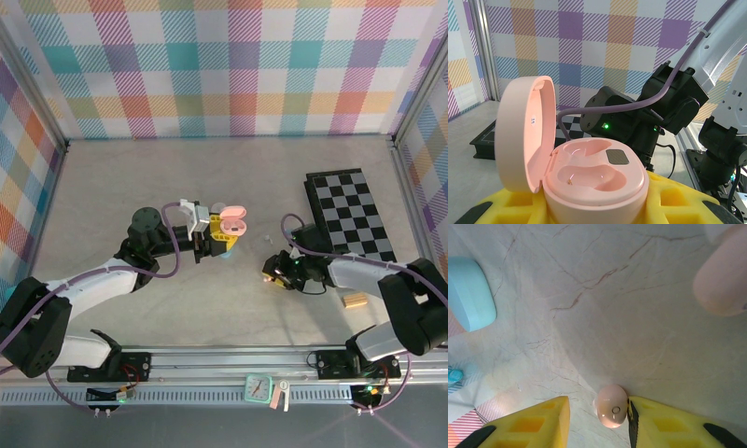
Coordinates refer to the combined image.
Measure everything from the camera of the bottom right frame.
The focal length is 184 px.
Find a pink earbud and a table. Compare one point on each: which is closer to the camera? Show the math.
Pink earbud: at (611, 411), depth ≈ 9.2 cm
Table: at (635, 294), depth ≈ 6.9 cm
Compare the depths: 6.9 < 9.2
Closer: table
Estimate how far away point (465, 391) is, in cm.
60.2
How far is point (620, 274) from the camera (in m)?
0.070
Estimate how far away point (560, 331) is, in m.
0.110
